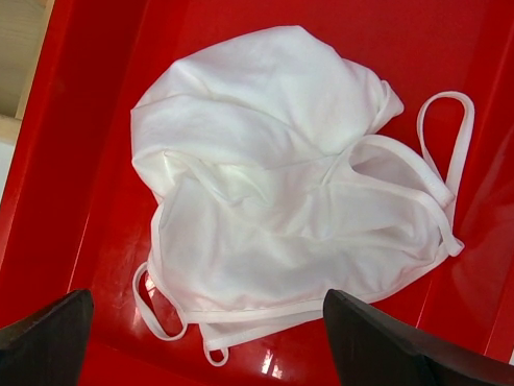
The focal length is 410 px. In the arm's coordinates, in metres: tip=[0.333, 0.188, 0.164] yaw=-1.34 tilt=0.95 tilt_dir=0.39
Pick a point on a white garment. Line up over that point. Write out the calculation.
White garment: at (289, 204)
Spot straight below the gripper: (248, 286)
Error right in the image ≈ 0.027 m
Error up in the image ≈ 0.051 m
Image right, in the arm's axes = (cos(yaw), sin(yaw)) = (cos(-1.34), sin(-1.34)) = (0.229, -0.973)
Image up, in the arm's axes = (-sin(yaw), cos(yaw)) = (0.973, 0.229)
Move = error right × image right + error up × image up = 0.027 × (0.229, -0.973) + 0.051 × (0.973, 0.229) = (0.056, -0.015) m
Goal = tip + move = (0.333, 0.188) + (0.056, -0.015) = (0.389, 0.173) m
Distance to move = √(0.056² + (-0.015)²) = 0.058 m
Lined up already (within 0.02 m)? 0.058 ≥ 0.02, so no
